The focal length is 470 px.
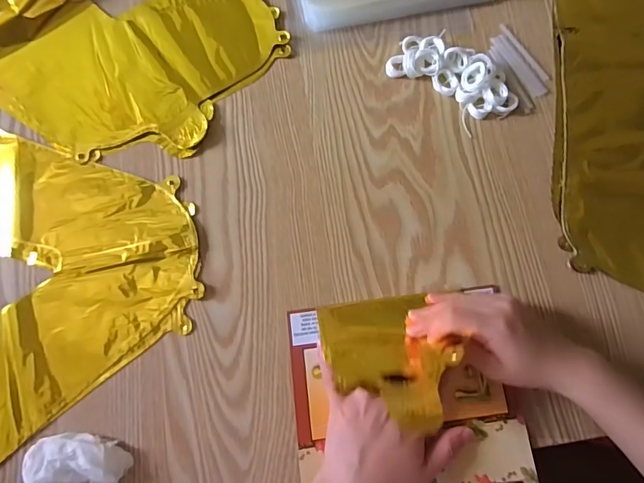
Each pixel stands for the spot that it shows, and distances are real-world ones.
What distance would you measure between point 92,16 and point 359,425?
19.35 inches

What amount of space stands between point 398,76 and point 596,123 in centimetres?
20.8

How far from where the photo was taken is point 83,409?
42.7cm

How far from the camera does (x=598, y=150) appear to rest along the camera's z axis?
0.447 meters

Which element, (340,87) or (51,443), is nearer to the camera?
(51,443)

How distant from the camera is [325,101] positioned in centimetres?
47.3

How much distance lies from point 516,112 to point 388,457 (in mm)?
347

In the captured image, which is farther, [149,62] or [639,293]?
[149,62]

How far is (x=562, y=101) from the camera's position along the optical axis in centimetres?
46.4

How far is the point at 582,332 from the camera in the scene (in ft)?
1.388

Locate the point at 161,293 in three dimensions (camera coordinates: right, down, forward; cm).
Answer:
(-14.5, 4.6, 44.2)

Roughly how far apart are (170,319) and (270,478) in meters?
0.161

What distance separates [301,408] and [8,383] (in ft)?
0.842

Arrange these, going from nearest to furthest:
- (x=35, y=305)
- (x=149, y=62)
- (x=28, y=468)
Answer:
(x=28, y=468)
(x=35, y=305)
(x=149, y=62)

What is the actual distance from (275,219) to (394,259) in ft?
0.393

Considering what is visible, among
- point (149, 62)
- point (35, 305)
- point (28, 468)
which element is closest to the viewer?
point (28, 468)

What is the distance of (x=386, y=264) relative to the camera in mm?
440

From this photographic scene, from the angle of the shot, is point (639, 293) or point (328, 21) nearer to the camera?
point (639, 293)

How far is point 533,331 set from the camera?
0.362m

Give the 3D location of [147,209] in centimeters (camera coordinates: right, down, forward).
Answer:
(-16.5, -3.1, 45.3)

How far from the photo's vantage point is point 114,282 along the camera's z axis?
0.444m

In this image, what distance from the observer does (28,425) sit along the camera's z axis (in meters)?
0.431

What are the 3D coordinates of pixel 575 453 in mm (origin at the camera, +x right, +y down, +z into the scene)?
(325, 269, 597)
